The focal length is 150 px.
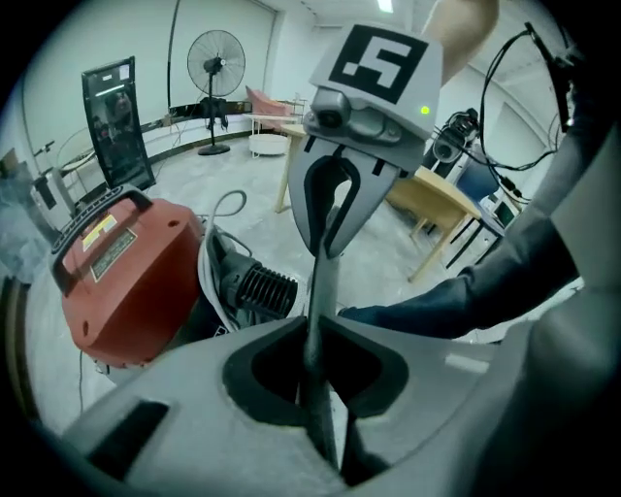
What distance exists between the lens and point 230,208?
2.671 feet

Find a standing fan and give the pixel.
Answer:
[216, 60]

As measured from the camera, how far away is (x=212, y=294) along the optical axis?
0.122 metres

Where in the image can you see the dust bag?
[322,281]

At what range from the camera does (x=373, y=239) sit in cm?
85.6

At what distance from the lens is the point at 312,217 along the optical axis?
5.48 inches

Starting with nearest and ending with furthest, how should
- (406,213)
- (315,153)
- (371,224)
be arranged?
(315,153)
(371,224)
(406,213)

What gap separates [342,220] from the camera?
0.415 ft

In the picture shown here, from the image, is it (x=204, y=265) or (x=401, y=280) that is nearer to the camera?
(x=204, y=265)

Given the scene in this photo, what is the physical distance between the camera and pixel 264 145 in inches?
53.89

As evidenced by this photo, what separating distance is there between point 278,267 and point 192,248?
1.668 feet

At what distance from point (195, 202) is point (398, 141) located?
43.20 inches

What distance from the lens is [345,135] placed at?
103 millimetres

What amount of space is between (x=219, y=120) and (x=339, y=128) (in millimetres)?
2748

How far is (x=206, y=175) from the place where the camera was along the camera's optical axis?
1.050 meters

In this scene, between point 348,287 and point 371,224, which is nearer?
point 348,287

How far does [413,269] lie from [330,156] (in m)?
0.894

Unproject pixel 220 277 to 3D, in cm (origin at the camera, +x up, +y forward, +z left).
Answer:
(-3.3, 13.2, 9.1)

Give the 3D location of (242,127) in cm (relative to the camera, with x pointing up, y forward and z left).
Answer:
(206.2, 204.5, 121.9)
